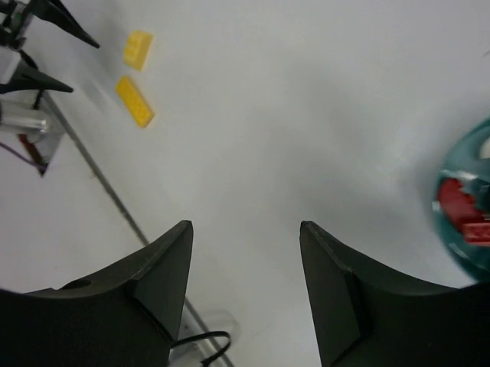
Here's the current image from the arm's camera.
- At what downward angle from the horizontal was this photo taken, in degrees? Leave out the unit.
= 61
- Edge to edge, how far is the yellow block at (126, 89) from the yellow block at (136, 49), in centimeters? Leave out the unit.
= 2
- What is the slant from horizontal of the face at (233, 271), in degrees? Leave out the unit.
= 0
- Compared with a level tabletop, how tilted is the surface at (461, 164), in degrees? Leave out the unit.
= 41
